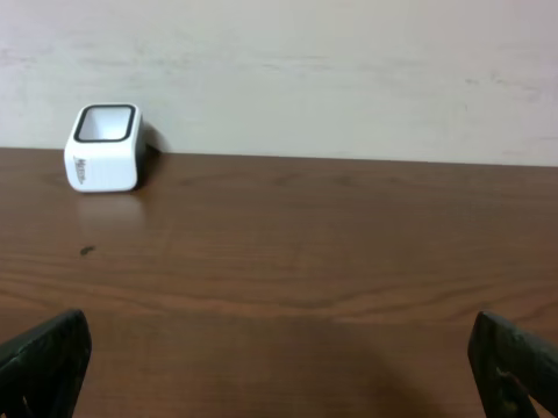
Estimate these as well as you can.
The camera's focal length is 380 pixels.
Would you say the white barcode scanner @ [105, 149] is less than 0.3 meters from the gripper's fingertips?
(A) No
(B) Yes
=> A
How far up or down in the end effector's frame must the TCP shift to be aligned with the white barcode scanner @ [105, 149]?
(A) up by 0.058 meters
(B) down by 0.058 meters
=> B
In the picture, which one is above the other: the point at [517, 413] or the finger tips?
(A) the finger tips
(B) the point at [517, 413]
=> A
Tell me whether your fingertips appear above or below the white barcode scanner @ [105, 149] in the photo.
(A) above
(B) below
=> B
